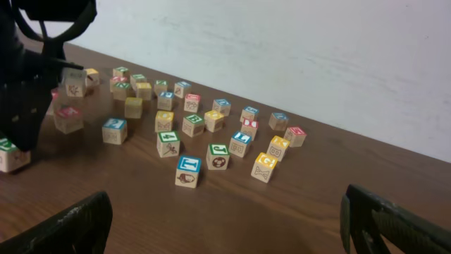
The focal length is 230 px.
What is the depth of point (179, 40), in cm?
63.5
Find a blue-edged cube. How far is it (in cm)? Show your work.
Location: (188, 166)
Edge pixels: (184, 186), (190, 157)
Size in pixels = √((190 − 184)² + (186 − 157)²) = 30 px
Physical size ≈ 4.2 cm
Depth = focal length × physical size ÷ size in pixels = 230 × 4.2 ÷ 30 = 32.2 cm
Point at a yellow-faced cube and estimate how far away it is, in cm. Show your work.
Location: (265, 163)
Edge pixels: (258, 179), (269, 155)
Size in pixels = √((269 − 258)² + (179 − 155)²) = 26 px
Physical size ≈ 4.2 cm
Depth = focal length × physical size ÷ size in pixels = 230 × 4.2 ÷ 26 = 37.2 cm
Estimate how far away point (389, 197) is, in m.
0.396
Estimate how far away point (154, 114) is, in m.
0.474
